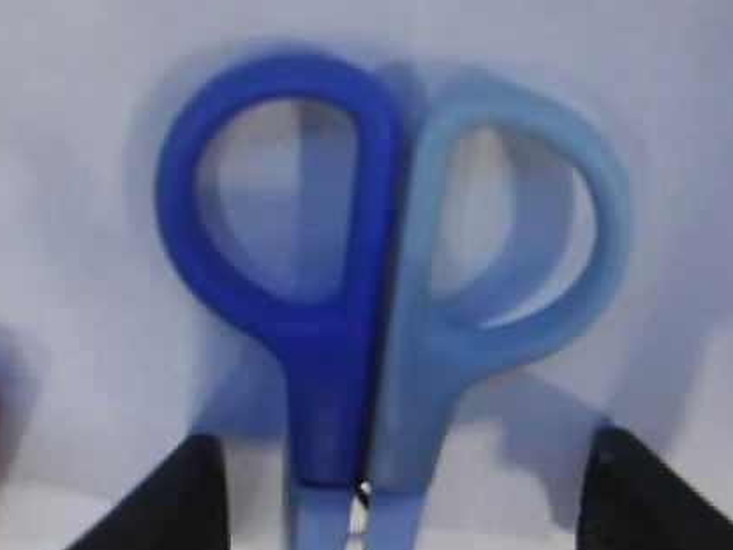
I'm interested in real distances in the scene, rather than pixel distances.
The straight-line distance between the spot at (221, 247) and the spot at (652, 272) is 0.05 m.
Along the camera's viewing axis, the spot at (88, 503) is 0.13 m out.
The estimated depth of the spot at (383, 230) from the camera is 0.10 m.
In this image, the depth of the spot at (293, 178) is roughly 0.10 m.
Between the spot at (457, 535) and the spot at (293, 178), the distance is 0.06 m.
